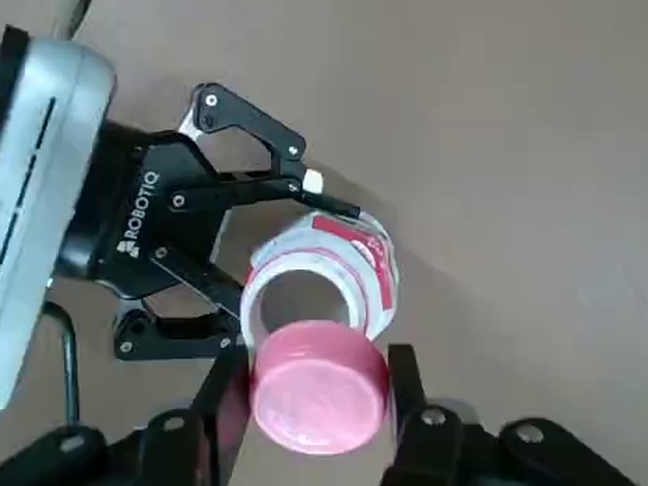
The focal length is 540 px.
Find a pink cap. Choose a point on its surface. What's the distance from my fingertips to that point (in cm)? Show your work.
Where the fingertips would meet: at (321, 366), depth ≈ 15.6 cm
Pink cap: at (319, 373), depth ≈ 13.4 cm
Forward = object depth - fingertip depth = 13.4 - 15.6 = -2.2 cm
Right of the fingertips ≈ 0.1 cm
Down from the fingertips ≈ -0.6 cm
Total distance = √(forward² + right² + down²) = √((-2.2)² + 0.1² + (-0.6)²) = 2.3 cm
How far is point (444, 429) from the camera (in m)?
0.103
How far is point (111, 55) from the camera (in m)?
0.361
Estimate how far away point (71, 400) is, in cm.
34.1
